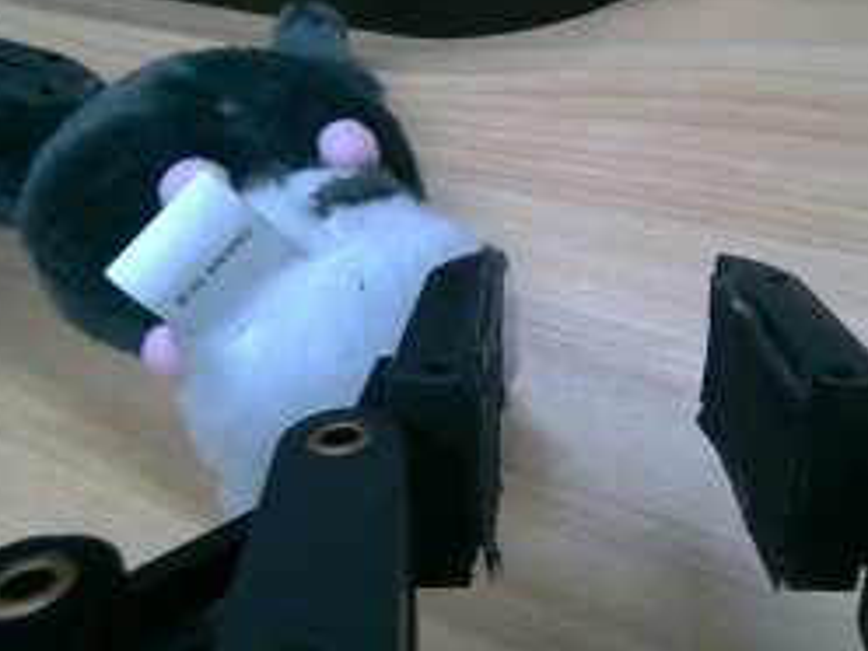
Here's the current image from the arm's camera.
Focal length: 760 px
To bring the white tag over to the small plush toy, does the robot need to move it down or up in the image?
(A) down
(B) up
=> (B) up
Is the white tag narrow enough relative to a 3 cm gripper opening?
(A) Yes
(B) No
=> (A) Yes
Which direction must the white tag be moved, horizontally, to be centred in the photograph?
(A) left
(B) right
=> (B) right
